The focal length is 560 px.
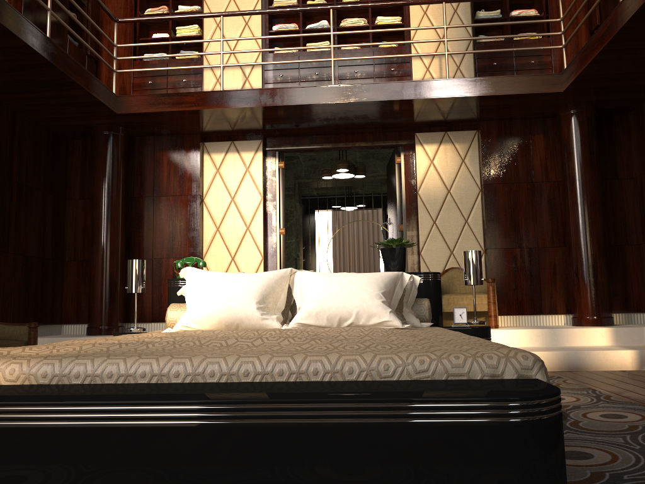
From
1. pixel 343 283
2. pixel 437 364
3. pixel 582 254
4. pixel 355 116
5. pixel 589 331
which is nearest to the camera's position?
pixel 437 364

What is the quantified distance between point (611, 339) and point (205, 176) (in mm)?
3876

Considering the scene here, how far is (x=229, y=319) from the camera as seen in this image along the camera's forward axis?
236cm

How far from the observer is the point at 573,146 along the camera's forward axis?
484cm

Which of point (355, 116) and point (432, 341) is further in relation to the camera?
point (355, 116)

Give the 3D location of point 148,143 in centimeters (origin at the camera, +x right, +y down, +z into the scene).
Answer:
(-171, -97, 551)

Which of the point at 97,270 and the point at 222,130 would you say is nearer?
the point at 97,270

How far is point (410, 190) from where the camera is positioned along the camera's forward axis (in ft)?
18.0

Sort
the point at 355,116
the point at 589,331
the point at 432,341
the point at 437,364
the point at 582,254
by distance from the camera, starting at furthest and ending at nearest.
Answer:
the point at 355,116 > the point at 582,254 > the point at 589,331 > the point at 432,341 > the point at 437,364

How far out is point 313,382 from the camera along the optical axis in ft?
3.68

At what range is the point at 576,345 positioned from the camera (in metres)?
4.36

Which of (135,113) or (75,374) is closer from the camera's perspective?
(75,374)

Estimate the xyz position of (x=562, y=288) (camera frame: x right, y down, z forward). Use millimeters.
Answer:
(2166, 418, 5047)

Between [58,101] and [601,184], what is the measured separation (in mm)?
4793

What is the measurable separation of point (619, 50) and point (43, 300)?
5096 millimetres

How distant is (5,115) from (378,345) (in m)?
4.49

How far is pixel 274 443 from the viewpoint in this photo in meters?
0.91

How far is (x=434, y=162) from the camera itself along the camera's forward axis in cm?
537

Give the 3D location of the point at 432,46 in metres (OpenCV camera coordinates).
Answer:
(1.08, -1.92, 5.50)

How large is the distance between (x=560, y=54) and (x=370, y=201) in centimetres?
283

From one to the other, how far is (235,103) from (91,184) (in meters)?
1.80

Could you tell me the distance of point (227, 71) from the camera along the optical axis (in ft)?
18.5

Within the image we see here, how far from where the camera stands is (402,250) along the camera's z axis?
3.13m
